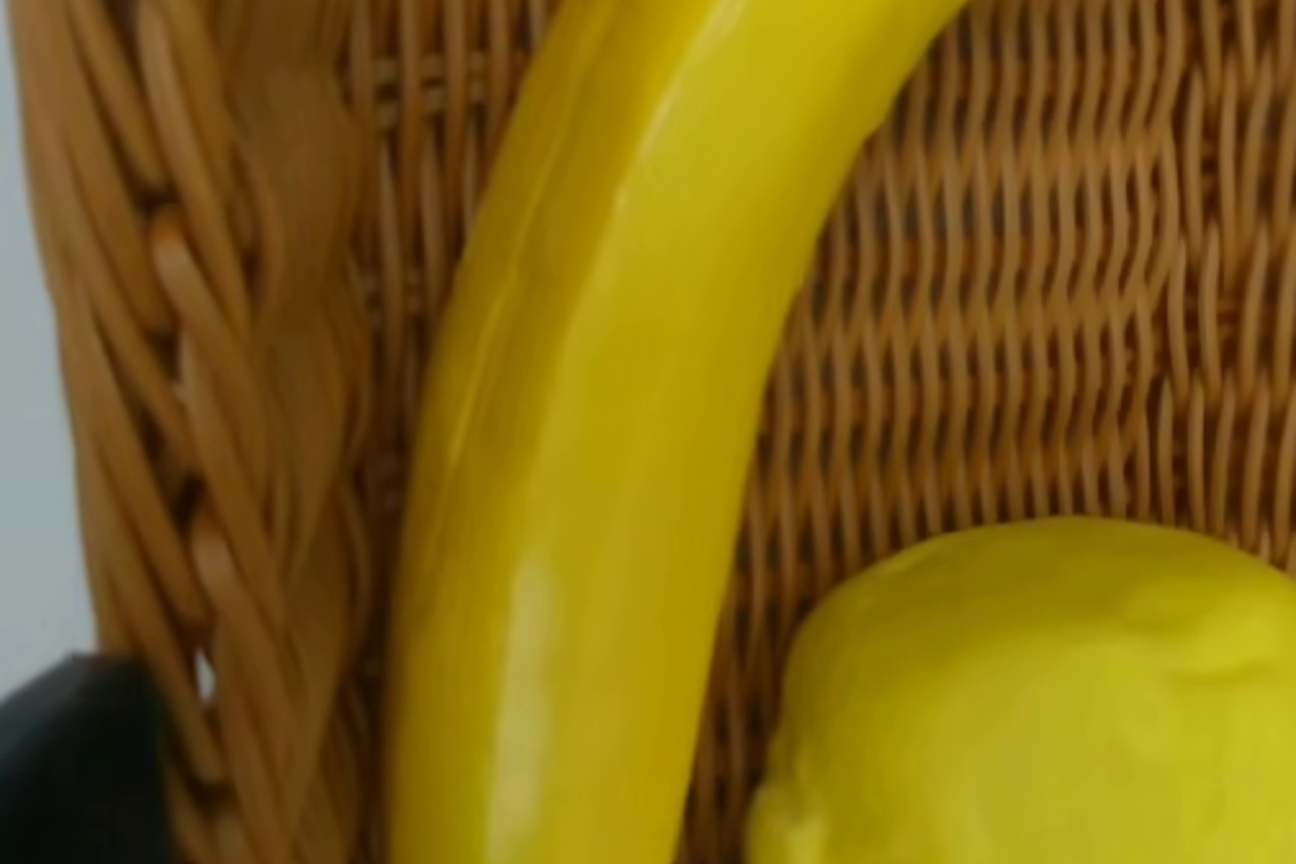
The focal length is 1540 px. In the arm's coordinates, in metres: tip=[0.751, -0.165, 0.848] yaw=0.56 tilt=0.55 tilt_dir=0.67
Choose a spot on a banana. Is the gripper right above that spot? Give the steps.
Banana: pixel (677, 302)
Going straight down, the gripper lands at: (538, 515)
Offset right in the image: about 0.017 m
Offset up in the image: about 0.020 m
Image right, in the arm's axes = (cos(yaw), sin(yaw)) = (cos(0.56), sin(0.56)) = (0.847, 0.531)
Image up, in the arm's axes = (-sin(yaw), cos(yaw)) = (-0.531, 0.847)
Move = offset right * image right + offset up * image up = 0.017 * (0.847, 0.531) + 0.020 * (-0.531, 0.847) = (0.004, 0.026) m
New position = tip + move = (0.751, -0.165) + (0.004, 0.026) = (0.755, -0.139) m
Length of the move = sqrt(0.004^2 + 0.026^2) = 0.026 m
Lined up (within 0.02 m)? 0.026 >= 0.02, so no
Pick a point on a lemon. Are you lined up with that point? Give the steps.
Lemon: pixel (1053, 739)
Going straight down, the gripper lands at: (538, 515)
Offset right in the image: about 0.052 m
Offset up in the image: about -0.032 m
Image right, in the arm's axes = (cos(yaw), sin(yaw)) = (cos(0.56), sin(0.56)) = (0.847, 0.531)
Image up, in the arm's axes = (-sin(yaw), cos(yaw)) = (-0.531, 0.847)
Move = offset right * image right + offset up * image up = 0.052 * (0.847, 0.531) + (-0.032) * (-0.531, 0.847) = (0.061, 0.001) m
New position = tip + move = (0.751, -0.165) + (0.061, 0.001) = (0.812, -0.164) m
Length of the move = sqrt(0.061^2 + 0.001^2) = 0.061 m
Lined up (within 0.02 m)? 0.061 >= 0.02, so no
